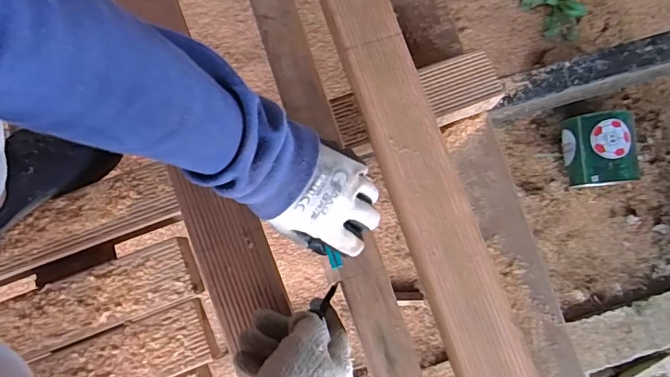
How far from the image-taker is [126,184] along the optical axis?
546 millimetres

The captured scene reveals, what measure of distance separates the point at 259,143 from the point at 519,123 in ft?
4.584

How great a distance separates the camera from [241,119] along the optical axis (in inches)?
13.99

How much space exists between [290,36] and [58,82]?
0.323 metres

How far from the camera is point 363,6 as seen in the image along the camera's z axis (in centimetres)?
54.7

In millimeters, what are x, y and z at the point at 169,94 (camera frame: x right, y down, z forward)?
(-99, -56, 286)

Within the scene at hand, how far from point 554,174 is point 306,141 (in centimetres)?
136.2

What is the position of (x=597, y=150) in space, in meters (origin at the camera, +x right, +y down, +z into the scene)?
(0.767, -0.110, 1.404)

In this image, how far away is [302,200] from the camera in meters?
0.399

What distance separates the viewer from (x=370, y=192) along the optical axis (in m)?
0.439

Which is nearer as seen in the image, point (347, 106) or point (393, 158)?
point (393, 158)

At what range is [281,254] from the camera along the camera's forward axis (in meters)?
1.459

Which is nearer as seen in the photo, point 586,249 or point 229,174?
point 229,174

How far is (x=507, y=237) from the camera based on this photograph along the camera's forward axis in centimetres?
59.5

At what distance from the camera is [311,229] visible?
41.1 cm

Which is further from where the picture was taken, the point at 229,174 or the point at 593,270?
the point at 593,270

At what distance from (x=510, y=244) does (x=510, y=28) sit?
4.212 ft

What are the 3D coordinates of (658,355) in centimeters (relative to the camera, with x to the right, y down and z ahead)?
(101.2, 52.2, 150.8)

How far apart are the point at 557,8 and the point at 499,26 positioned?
19.5 centimetres

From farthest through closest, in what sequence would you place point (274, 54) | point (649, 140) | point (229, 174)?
1. point (649, 140)
2. point (274, 54)
3. point (229, 174)

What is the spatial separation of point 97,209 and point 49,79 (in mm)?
358

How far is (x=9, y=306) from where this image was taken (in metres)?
0.517

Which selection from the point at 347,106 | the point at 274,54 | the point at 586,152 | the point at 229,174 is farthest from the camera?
the point at 586,152
